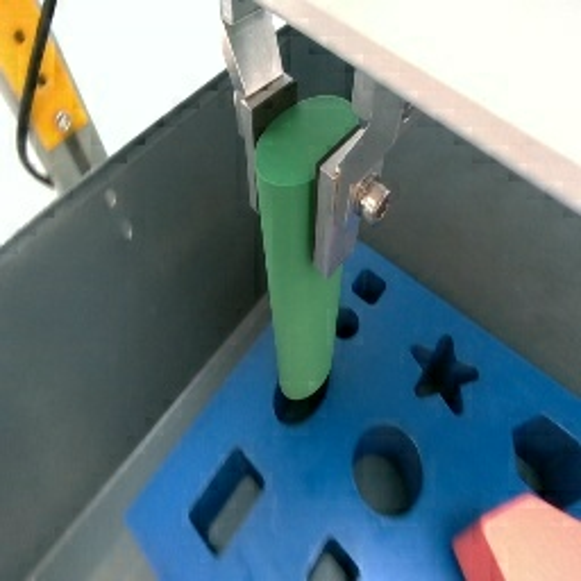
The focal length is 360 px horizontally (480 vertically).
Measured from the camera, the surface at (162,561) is twenty centimetres away.
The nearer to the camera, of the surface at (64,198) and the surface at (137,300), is the surface at (64,198).
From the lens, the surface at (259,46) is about thirteen centimetres away.
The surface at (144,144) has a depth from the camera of twenty-three centimetres.
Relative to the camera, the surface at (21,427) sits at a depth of twenty-two centimetres.
